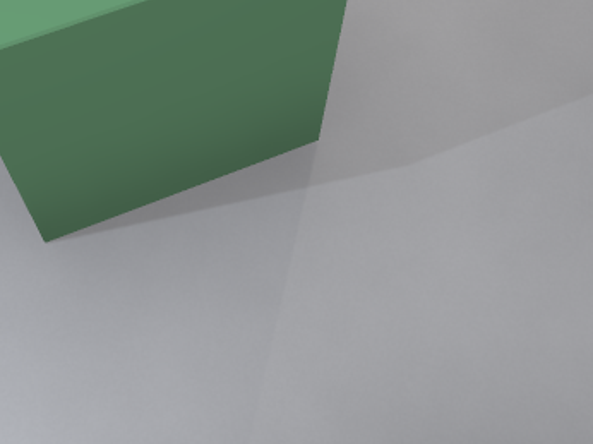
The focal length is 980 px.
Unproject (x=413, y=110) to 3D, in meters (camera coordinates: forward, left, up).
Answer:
(0.224, -0.026, 0.025)

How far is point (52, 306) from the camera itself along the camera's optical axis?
0.663 ft

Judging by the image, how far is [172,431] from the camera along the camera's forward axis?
0.638ft

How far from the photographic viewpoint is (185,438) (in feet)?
0.637

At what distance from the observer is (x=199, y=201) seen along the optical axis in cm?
21.3

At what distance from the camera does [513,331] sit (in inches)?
8.14

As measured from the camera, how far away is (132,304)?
20.3cm

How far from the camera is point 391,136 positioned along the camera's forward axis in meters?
0.221

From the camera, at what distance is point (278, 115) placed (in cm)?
19.9

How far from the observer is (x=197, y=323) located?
203mm
